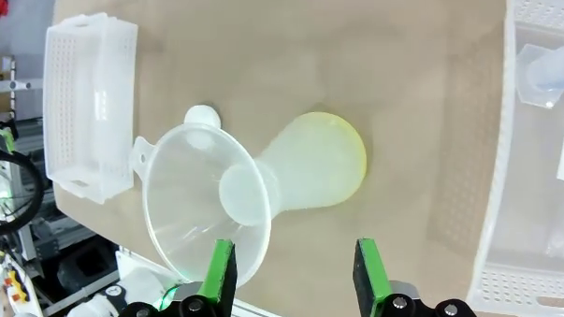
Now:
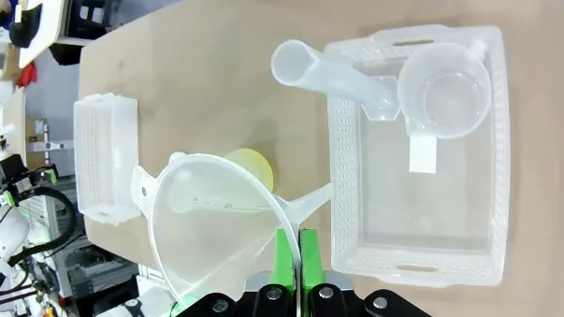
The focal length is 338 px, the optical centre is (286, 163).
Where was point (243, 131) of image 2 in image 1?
[320, 85]
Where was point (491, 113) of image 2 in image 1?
out of view
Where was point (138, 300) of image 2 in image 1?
[122, 287]
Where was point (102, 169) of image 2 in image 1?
[78, 120]
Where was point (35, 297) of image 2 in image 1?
out of view
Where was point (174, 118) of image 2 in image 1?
[197, 54]
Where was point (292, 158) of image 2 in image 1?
[399, 136]
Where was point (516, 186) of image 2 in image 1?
out of view
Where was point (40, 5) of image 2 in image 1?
out of view
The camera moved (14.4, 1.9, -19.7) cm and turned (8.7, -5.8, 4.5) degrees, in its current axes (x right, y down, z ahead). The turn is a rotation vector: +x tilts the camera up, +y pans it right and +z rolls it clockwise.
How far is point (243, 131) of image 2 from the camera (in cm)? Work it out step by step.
Match in image 1: (320, 85)
Lens distortion: small
With the camera's turn undone = (320, 85) rotated by (-8.7, 5.8, -4.5) degrees = (350, 133)
Shift in x = 350 − 243 = 107 px
Pixels from centre = 350 − 286 = 64 px
Depth = (focal length × move right − pixels from centre × move ahead) ÷ shift = (338 × 14.4 − 64 × (-19.7)) ÷ 107 = (4867.2 − (-1260.8)) ÷ 107 = 6128 ÷ 107 = 57.3 cm
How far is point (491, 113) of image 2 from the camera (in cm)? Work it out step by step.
Match in image 1: out of view, so can't triangulate
Estimated depth ≈ 37.3 cm
